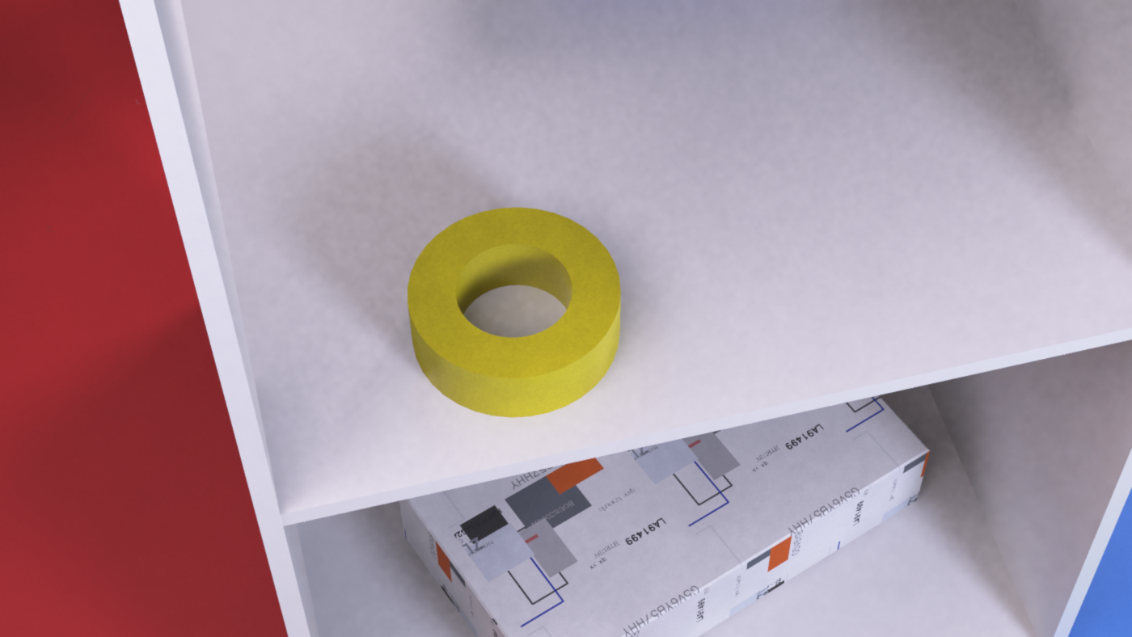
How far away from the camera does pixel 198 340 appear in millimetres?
828

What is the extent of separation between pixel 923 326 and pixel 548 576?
0.206 m

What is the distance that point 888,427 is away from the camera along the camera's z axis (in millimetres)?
745

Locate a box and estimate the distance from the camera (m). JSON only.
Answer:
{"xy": [665, 525], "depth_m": 0.721}

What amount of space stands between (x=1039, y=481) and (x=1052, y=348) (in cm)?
15.5

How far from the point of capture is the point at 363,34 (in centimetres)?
62.7

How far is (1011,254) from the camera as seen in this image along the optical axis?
1.880ft

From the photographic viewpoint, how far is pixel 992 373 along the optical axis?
72.4 centimetres

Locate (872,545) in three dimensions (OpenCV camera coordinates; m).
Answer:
(0.117, 0.087, 0.758)

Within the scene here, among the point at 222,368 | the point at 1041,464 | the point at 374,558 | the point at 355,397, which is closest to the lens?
the point at 222,368

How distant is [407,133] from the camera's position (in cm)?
60.2

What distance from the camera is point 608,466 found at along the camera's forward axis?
73.6 centimetres

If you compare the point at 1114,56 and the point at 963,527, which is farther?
the point at 963,527

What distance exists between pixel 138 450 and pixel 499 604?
0.595 ft

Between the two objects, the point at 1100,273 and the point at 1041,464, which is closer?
the point at 1100,273

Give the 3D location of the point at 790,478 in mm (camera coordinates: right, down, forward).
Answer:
(83, 59, 732)

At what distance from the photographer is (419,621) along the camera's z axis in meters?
0.741

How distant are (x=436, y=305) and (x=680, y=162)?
3.87 inches
